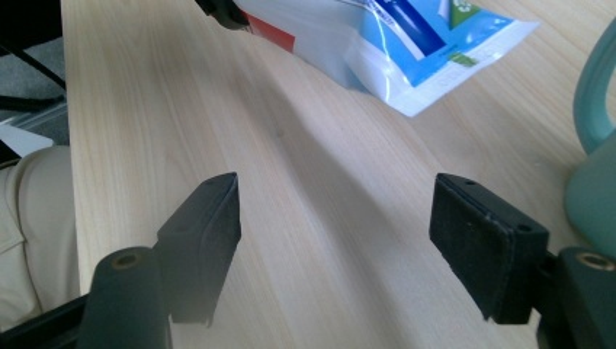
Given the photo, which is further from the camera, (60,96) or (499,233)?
(60,96)

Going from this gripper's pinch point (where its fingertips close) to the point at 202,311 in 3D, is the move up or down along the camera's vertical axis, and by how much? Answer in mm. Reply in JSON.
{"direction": "down", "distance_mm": 25}

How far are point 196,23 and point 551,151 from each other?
0.302 meters

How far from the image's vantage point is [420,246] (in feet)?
0.575

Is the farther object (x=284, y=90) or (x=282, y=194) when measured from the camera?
(x=284, y=90)

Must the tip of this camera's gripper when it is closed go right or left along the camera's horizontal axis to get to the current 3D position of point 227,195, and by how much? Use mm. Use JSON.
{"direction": "left", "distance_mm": 31}

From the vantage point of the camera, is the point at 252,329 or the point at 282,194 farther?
the point at 282,194

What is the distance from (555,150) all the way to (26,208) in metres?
0.438

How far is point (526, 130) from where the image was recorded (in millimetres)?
199

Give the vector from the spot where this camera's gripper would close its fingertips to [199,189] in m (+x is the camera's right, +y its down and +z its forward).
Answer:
(-0.040, -0.002, -0.021)

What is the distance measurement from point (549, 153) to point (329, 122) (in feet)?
0.452

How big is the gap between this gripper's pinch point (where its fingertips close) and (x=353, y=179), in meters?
0.090

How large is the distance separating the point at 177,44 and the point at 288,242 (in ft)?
0.704

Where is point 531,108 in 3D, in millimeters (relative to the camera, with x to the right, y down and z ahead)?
(147, -43, 206)

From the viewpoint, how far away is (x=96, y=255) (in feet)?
0.648

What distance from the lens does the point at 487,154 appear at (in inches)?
7.68

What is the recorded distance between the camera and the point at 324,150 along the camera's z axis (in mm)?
213

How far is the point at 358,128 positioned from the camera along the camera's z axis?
0.711 ft

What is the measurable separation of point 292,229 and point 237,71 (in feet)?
0.474

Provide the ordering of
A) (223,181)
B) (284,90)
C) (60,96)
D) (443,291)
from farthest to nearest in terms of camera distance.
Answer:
(60,96), (284,90), (443,291), (223,181)

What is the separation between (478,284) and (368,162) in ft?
0.423

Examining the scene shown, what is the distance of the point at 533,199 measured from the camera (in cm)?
17.9

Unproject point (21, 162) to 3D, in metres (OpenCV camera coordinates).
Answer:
(-0.298, -0.012, 0.327)

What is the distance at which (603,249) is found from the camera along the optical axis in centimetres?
15.6

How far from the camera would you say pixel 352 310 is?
0.540 feet

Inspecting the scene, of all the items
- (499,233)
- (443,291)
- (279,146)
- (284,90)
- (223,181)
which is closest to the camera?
(499,233)

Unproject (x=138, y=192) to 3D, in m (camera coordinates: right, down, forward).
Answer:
(-0.116, 0.013, 0.216)
